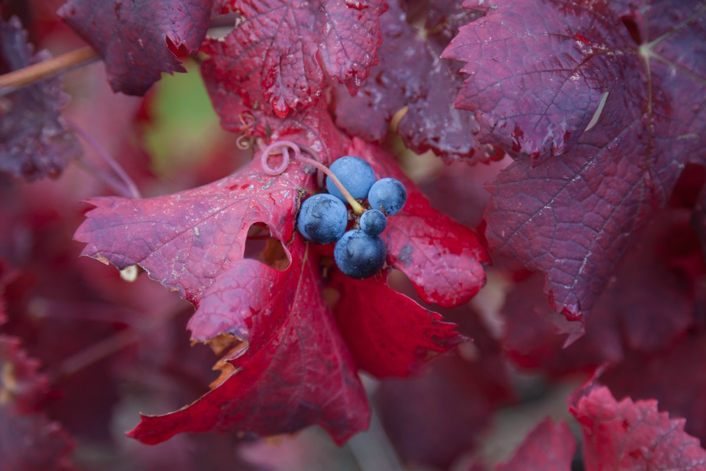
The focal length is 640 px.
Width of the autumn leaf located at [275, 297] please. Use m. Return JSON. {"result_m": 0.094}
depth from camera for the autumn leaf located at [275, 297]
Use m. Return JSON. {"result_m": 0.147}
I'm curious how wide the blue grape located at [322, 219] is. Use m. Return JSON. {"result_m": 0.012}
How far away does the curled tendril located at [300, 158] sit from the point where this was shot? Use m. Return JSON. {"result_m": 0.157}
